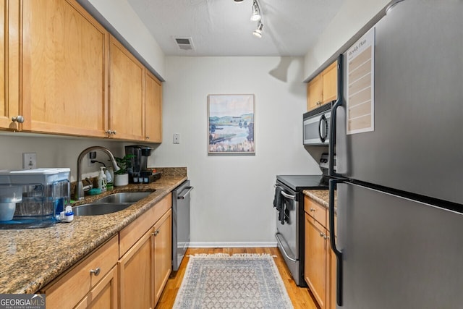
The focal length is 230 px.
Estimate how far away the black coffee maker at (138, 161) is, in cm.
241.4
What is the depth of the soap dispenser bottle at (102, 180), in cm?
197.4
